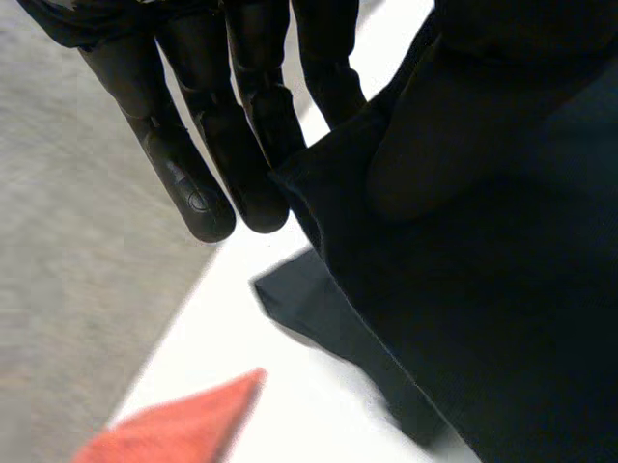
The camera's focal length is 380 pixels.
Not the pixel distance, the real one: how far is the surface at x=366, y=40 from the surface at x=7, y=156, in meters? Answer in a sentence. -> Going straight from the surface at x=366, y=40 to the surface at x=7, y=156 covers 0.640 m.
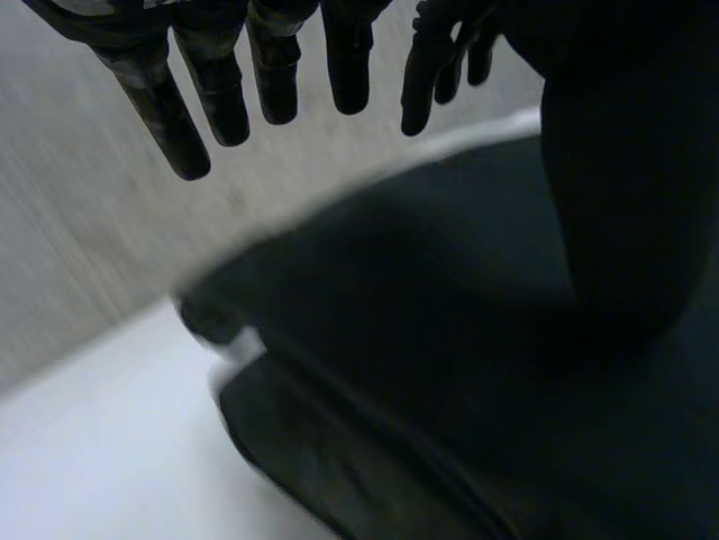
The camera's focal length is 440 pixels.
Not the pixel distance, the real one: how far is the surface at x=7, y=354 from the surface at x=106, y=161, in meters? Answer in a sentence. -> Going straight from the surface at x=7, y=354 to the surface at x=106, y=161 covers 0.245 m.
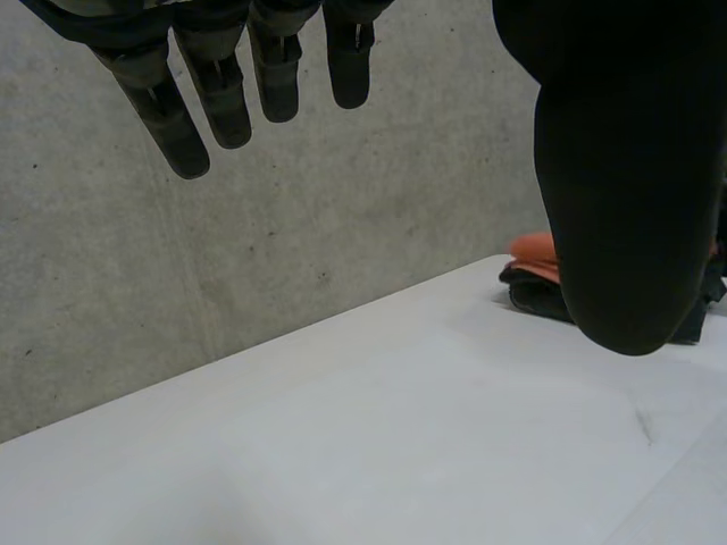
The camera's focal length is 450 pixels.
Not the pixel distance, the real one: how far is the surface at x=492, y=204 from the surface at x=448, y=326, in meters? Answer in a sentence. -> Going straight from the surface at x=492, y=204 to the surface at x=448, y=326 covers 0.429 m.
